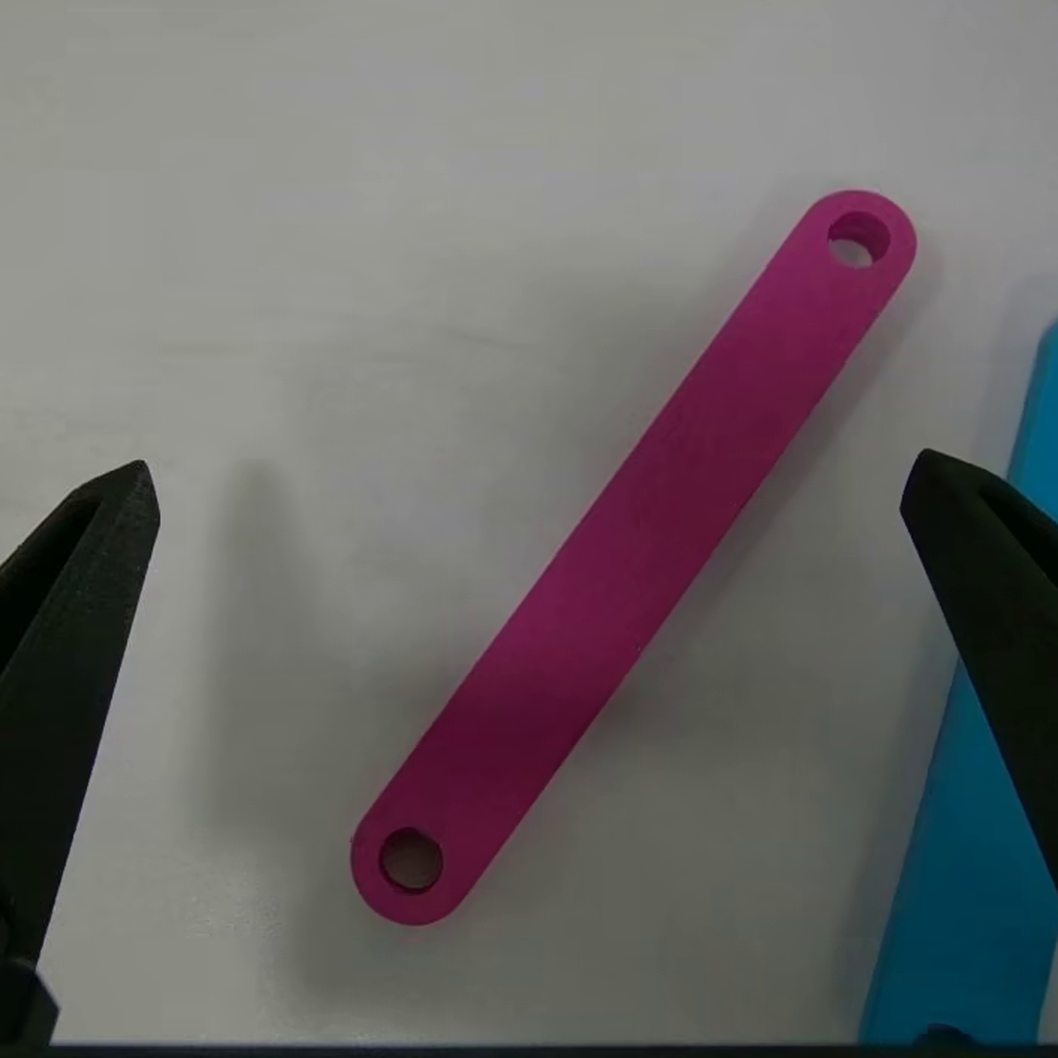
Which way the blue strip at column 970, row 935 moves to reach the pink strip at column 544, row 678, left or right in the image: left.
the on-screen vertical direction for getting the pink strip at column 544, row 678 to the blue strip at column 970, row 935 is down
